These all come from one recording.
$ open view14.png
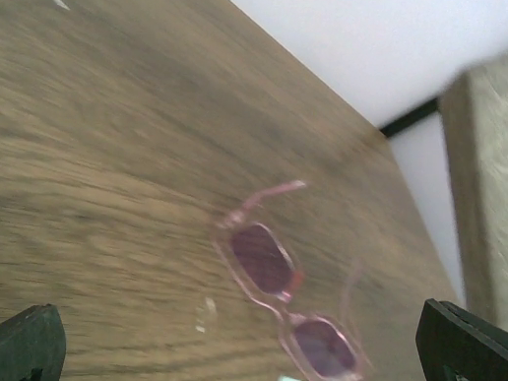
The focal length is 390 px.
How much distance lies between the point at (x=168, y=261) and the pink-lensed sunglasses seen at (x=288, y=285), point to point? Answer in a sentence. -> It's about 12.2cm.
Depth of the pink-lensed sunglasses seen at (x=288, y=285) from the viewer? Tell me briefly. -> Depth: 31.4cm.
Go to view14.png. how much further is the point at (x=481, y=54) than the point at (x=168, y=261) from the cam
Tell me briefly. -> About 53.1cm further away.
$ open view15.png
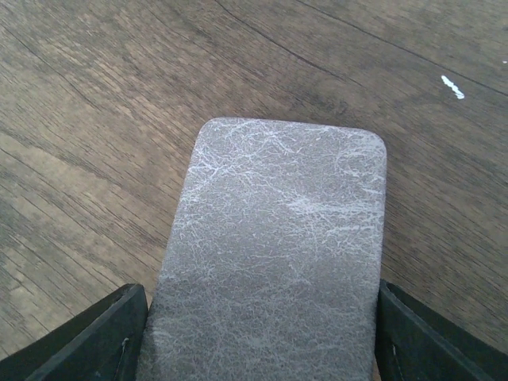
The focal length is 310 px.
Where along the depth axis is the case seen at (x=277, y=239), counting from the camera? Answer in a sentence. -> The camera is 9.3cm from the case seen at (x=277, y=239).
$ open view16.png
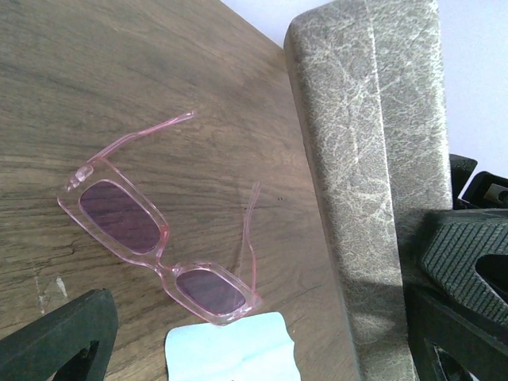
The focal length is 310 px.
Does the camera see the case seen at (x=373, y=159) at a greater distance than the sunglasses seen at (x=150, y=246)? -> no
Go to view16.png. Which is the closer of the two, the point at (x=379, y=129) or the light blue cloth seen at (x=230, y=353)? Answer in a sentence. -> It's the point at (x=379, y=129).
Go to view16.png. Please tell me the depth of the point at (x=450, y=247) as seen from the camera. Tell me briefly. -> Around 7.8cm.
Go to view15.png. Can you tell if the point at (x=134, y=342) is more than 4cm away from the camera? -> yes
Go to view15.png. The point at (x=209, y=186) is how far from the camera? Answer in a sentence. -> Its depth is about 10.1cm.
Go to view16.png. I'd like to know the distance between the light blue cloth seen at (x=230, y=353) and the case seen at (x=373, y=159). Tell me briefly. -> Around 20.3cm, point to point.
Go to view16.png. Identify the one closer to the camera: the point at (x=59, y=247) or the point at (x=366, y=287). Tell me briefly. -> Closer: the point at (x=366, y=287)
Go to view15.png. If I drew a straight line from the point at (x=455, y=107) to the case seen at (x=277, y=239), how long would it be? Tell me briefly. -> Best guess: 11.3cm.
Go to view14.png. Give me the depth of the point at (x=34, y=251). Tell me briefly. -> 17.0cm or so.
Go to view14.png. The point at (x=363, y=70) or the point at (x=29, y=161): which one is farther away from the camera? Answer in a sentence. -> I think the point at (x=363, y=70).
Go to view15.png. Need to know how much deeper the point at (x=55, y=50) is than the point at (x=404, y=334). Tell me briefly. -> Roughly 10.2cm.
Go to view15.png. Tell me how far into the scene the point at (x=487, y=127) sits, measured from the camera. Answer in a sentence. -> The point at (x=487, y=127) sits about 13.7cm away.
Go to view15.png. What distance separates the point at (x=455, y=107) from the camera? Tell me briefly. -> Looks like 14.2cm.
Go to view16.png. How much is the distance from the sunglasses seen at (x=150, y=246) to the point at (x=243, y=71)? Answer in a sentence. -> It comes to 36.6cm.
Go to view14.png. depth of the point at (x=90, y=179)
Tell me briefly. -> Roughly 21.2cm.
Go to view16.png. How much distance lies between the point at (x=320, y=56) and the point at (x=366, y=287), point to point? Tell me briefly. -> Around 6.2cm.
